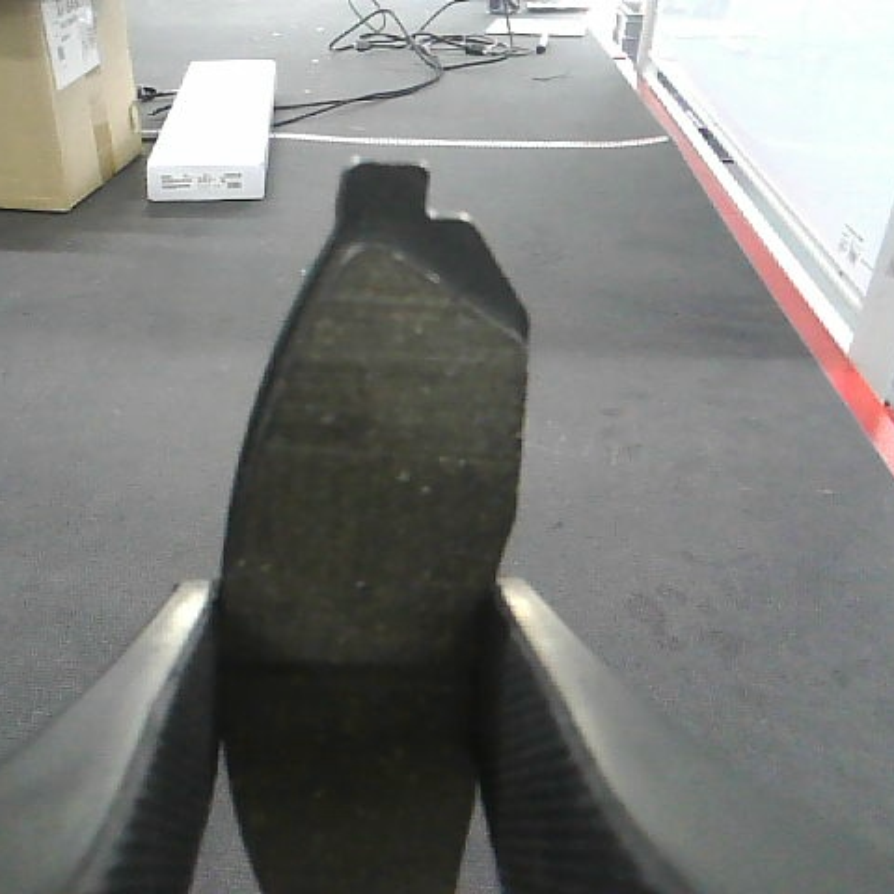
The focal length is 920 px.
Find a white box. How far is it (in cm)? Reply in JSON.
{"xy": [207, 157], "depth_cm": 109.7}
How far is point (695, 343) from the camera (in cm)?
78.7
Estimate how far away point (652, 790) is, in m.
0.08
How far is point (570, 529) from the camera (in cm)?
57.8
